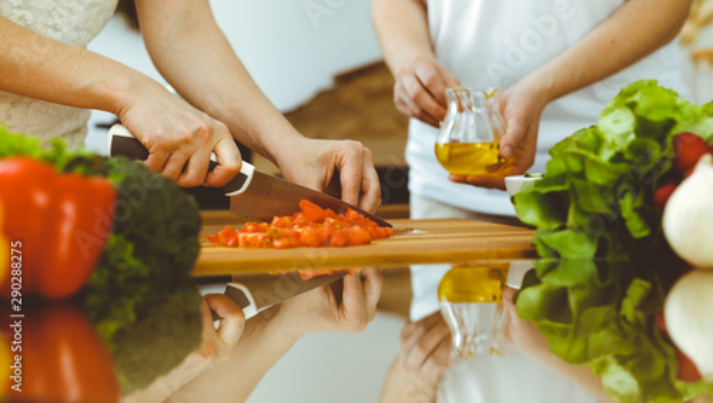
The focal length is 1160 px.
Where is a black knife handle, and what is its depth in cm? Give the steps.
Location: (141, 154)
Edge pixels: (107, 138), (248, 182)
Apparent size = sqrt((248 - 107)^2 + (182 - 138)^2) = 148 px
Actual size: about 14.0 cm
Depth = focal length * actual size / apparent size = 1160 * 14.0 / 148 = 109.7 cm
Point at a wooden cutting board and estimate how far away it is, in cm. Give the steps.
Location: (378, 251)
Edge pixels: (198, 259), (529, 239)
Apparent size = sqrt((529 - 198)^2 + (259 - 239)^2) = 332 px
Actual size: about 30.2 cm
Depth = focal length * actual size / apparent size = 1160 * 30.2 / 332 = 105.5 cm
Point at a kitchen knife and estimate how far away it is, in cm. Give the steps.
Location: (244, 187)
Edge pixels: (107, 141), (390, 224)
Apparent size = sqrt((390 - 107)^2 + (224 - 141)^2) = 295 px
Actual size: about 29.5 cm
Depth = focal length * actual size / apparent size = 1160 * 29.5 / 295 = 116.0 cm
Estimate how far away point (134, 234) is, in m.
0.82
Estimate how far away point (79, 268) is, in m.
0.79
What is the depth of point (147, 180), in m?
0.85
